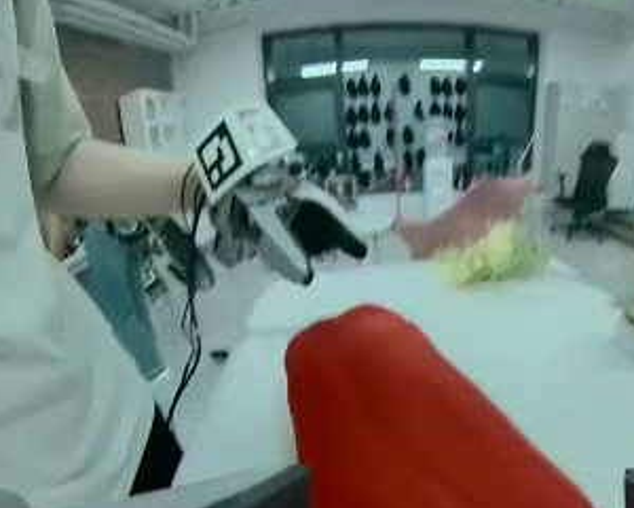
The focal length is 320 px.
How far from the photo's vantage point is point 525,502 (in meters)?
0.136

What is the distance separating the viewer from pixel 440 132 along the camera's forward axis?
358.9 centimetres

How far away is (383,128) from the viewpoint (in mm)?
4220

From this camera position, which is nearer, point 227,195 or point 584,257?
point 227,195

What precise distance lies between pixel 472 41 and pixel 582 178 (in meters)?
2.367

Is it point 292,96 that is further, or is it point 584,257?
point 292,96

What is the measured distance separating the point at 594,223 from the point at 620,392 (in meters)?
4.263

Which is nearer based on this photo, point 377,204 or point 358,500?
point 358,500

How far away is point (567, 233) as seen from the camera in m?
2.952

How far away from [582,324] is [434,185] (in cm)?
365.6

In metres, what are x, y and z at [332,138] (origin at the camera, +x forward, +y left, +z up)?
(4.379, -0.153, 1.523)

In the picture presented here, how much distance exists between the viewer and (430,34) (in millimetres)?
3793

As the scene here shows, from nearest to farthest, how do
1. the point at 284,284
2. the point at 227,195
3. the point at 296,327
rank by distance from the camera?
the point at 227,195 → the point at 296,327 → the point at 284,284

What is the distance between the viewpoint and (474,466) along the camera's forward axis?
174 mm

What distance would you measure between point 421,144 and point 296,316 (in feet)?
13.771

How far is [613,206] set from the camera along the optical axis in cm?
301.9

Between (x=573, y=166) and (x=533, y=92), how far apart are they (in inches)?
50.64

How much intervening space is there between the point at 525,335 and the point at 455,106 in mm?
4430

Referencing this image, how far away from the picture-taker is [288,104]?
171.85 inches

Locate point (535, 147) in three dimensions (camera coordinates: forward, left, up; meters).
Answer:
(3.670, -2.817, 1.628)

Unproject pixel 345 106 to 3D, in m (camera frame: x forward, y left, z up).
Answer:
(4.239, -0.277, 1.922)

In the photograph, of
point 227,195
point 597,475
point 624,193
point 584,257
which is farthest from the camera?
point 624,193

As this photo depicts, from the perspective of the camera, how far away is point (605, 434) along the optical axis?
0.565 ft
